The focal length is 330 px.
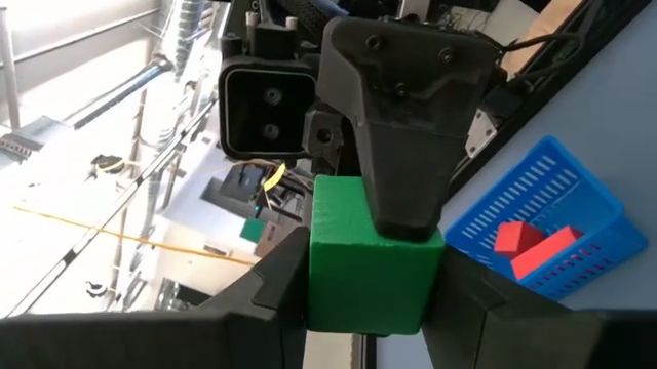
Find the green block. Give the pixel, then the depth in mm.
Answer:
(327, 297), 83 mm

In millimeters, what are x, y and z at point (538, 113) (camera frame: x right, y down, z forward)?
(259, -93, 412)

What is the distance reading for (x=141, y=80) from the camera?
3.889 metres

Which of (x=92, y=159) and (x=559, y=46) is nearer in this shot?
(x=559, y=46)

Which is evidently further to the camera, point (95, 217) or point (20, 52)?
point (95, 217)

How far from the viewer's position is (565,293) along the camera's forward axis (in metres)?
0.277

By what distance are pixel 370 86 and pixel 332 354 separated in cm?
289.5

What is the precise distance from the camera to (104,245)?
13.653 feet

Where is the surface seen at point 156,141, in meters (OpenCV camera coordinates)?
(-2.332, -0.611, 4.411)

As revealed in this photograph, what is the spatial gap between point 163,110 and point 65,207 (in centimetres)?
161.4

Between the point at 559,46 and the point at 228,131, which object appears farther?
the point at 559,46

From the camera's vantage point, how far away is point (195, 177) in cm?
483.2

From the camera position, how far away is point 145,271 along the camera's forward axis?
179.83 inches

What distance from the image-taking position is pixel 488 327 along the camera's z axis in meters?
0.059

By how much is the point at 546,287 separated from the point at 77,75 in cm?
426.4

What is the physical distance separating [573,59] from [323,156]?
37.3 cm

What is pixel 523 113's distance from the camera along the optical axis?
41.8 cm

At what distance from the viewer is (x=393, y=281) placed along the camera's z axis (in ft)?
0.264
